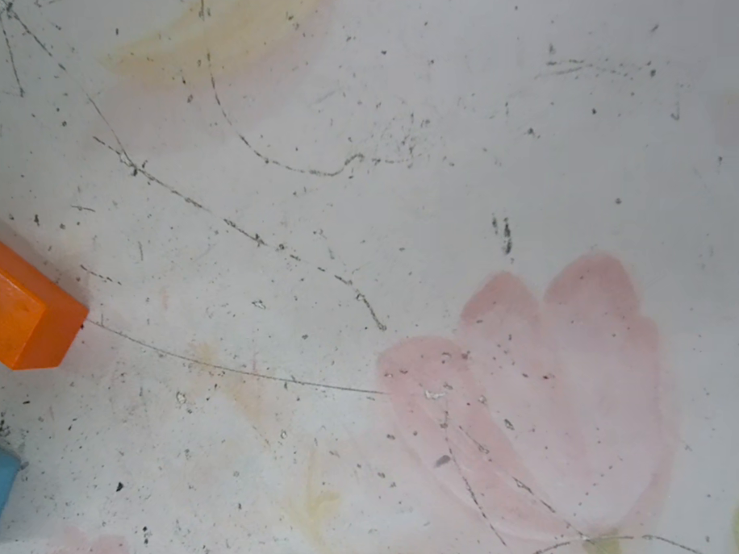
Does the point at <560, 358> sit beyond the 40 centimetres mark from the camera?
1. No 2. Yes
1.

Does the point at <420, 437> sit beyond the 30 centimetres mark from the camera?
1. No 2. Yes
1.

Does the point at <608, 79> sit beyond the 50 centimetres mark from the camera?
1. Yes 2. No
2.

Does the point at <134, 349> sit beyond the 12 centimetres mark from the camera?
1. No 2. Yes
2.

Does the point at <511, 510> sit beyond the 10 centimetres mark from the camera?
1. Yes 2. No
1.

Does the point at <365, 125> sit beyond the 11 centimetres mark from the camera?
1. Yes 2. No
1.

